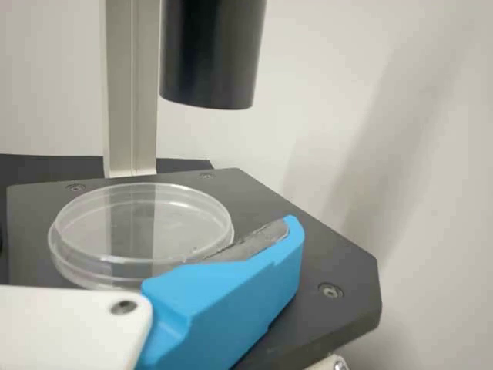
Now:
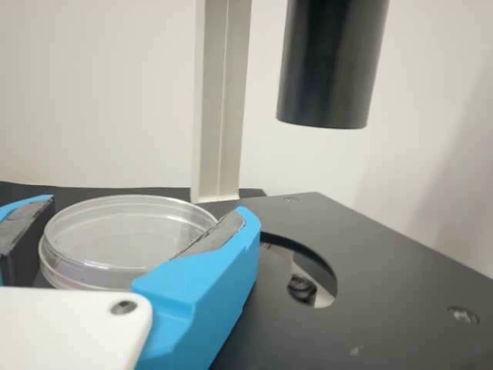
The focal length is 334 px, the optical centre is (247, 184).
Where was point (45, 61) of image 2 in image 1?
out of view
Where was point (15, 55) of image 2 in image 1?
out of view
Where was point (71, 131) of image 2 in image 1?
out of view
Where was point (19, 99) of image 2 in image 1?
out of view
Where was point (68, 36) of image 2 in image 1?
out of view
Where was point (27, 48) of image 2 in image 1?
out of view
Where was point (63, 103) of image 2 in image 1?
out of view
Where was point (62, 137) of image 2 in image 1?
out of view
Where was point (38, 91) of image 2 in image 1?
out of view
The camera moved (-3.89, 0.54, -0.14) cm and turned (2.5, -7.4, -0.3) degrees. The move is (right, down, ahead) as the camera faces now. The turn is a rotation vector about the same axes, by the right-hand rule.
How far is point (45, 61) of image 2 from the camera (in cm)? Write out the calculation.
Match in image 1: out of view, so can't triangulate
Estimated depth ≈ 68.3 cm
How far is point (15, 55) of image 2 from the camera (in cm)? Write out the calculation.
Match in image 1: out of view, so can't triangulate
Estimated depth ≈ 67.1 cm
